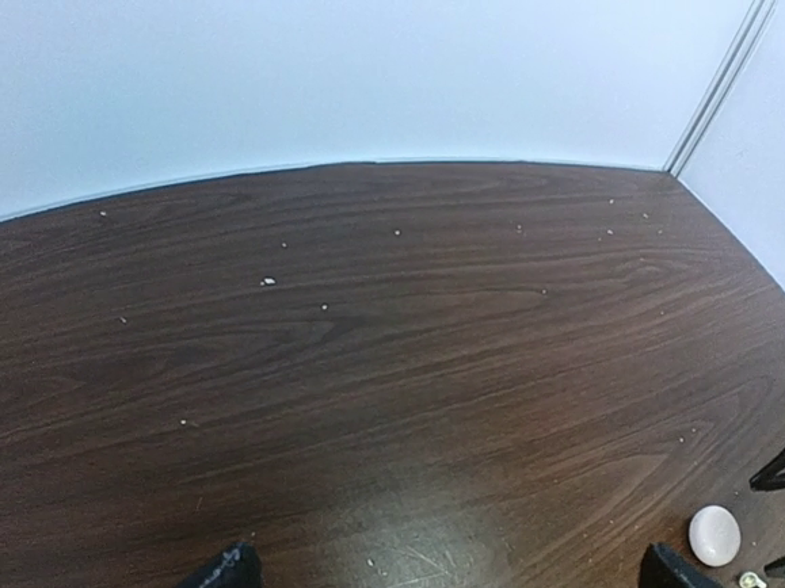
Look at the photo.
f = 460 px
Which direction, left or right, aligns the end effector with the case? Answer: Aligning the TCP with the case requires a shift to the right.
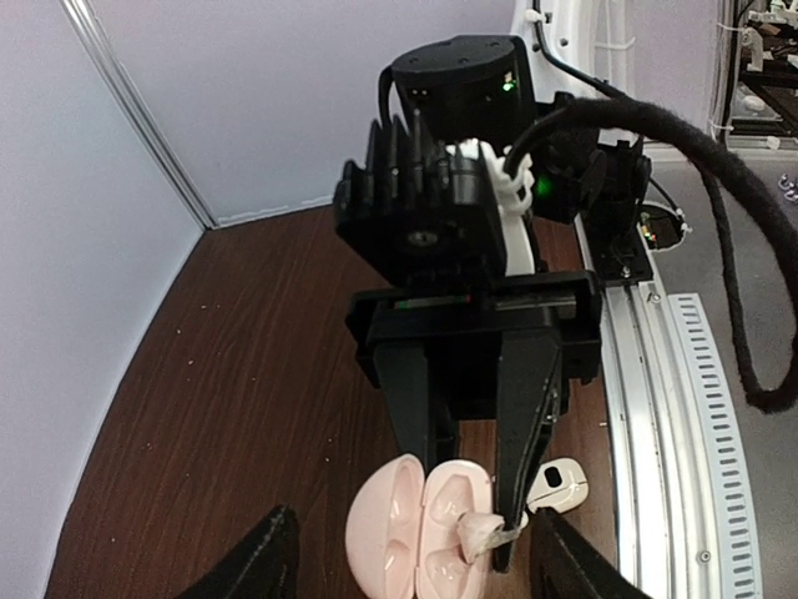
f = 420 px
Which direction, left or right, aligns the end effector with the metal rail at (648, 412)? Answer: Aligning the TCP with the metal rail at (648, 412) requires a shift to the right.
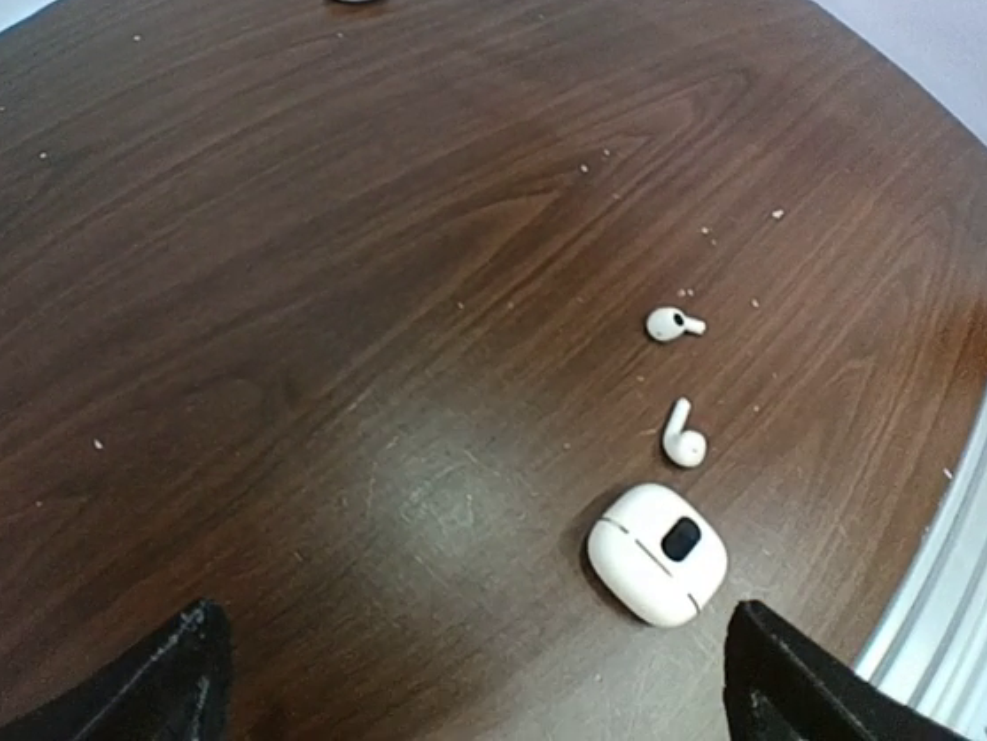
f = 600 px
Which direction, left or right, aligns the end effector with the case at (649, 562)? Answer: Aligning the TCP with the case at (649, 562) requires a shift to the right.
